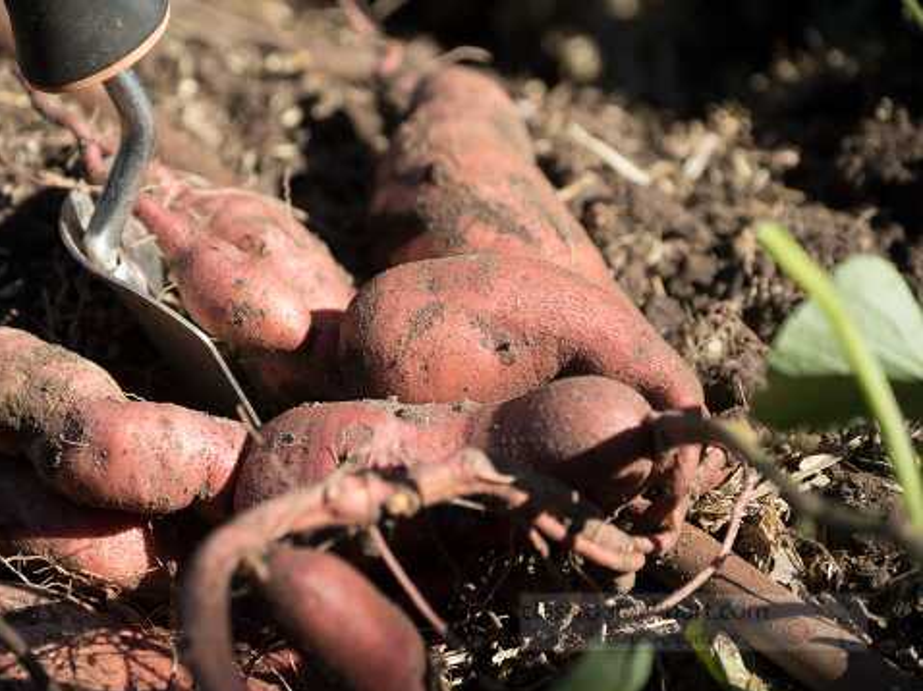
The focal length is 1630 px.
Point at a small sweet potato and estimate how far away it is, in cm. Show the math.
Location: (499, 332)
Endpoints: (344, 321), (692, 371)
Span in the image = sqrt((692 - 344)^2 + (371 - 321)^2) = 352 px
Actual span: about 12.0 cm
Distance = focal length * actual span / span in the image = 1630 * 12.0 / 352 = 55.6 cm
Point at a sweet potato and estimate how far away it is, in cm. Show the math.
Location: (508, 435)
Endpoints: (250, 450), (721, 473)
Span in the image = sqrt((721 - 250)^2 + (473 - 450)^2) = 472 px
Actual span: about 15.0 cm
Distance = focal length * actual span / span in the image = 1630 * 15.0 / 472 = 51.8 cm
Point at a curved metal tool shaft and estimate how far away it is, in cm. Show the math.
Location: (122, 170)
Endpoints: (103, 269), (136, 74)
Span in the image = sqrt((136 - 103)^2 + (269 - 74)^2) = 198 px
Actual span: about 7.4 cm
Distance = focal length * actual span / span in the image = 1630 * 7.4 / 198 = 60.9 cm
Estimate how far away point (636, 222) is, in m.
0.713
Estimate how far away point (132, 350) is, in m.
0.651
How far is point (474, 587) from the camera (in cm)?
54.7
